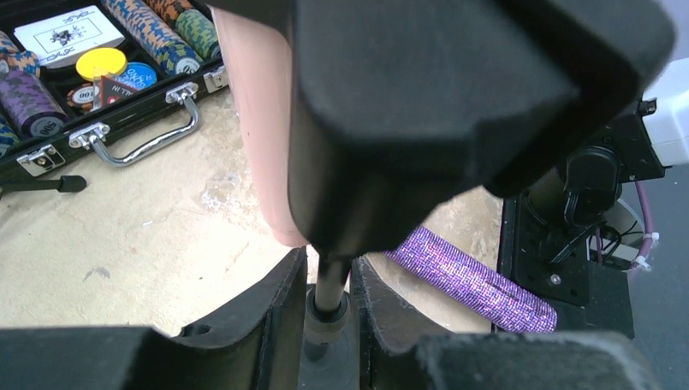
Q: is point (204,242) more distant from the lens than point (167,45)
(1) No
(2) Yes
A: (1) No
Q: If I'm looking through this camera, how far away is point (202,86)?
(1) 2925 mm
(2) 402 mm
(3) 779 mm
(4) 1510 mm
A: (2) 402 mm
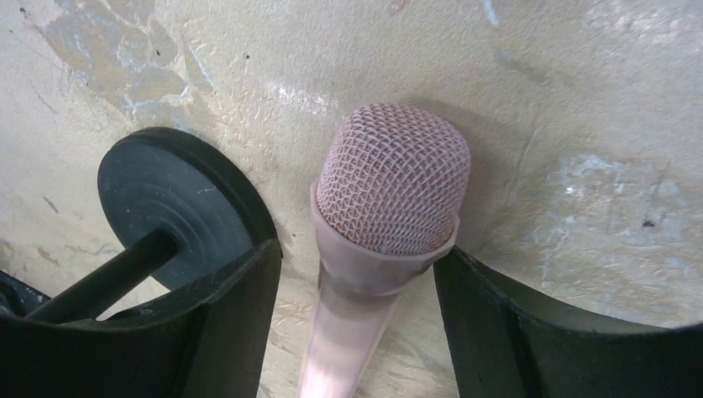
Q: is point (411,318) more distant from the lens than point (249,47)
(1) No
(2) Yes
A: (2) Yes
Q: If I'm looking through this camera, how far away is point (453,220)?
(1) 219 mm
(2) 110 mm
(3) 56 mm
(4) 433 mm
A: (2) 110 mm
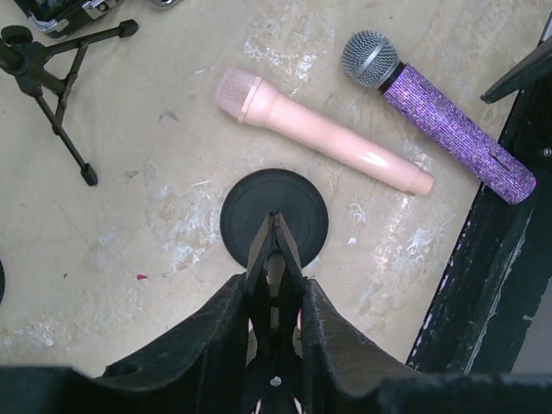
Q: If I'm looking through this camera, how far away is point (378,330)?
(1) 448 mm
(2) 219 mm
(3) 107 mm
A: (1) 448 mm
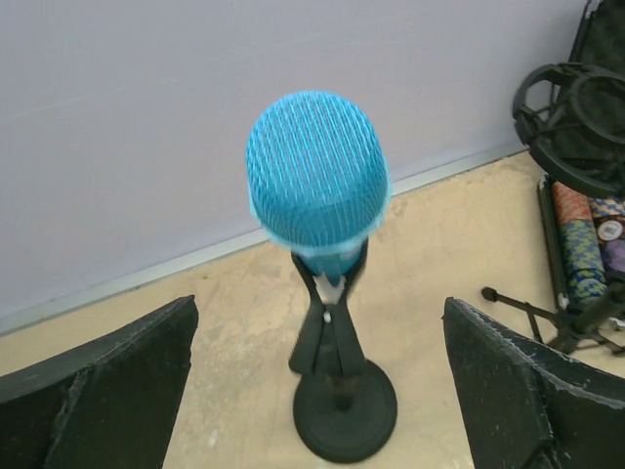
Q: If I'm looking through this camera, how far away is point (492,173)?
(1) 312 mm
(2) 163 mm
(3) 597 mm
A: (3) 597 mm
